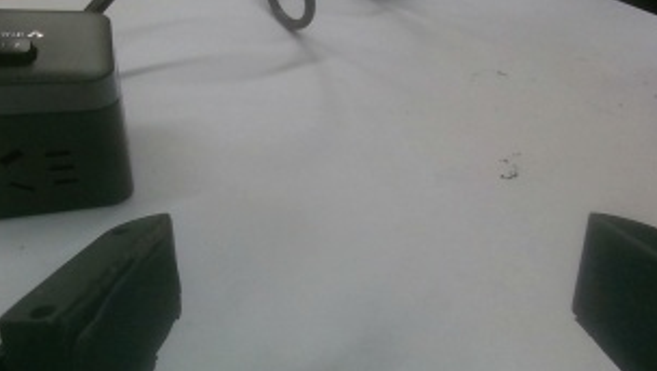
Point <560, 363> has a depth from the camera of 0.17 m.
The depth gap between point <11, 130> and the farther point <474, 214> is 0.07 m.
The distance from the camera to point <318, 214> is 0.21 m.
The camera is separated from point <336, 205> by 0.21 m.
Straight-line distance, point <318, 214> to point <44, 190>: 0.11 m.
Point <44, 190> sits 0.17 m from the camera.
Point <225, 326> is at a depth of 0.16 m.
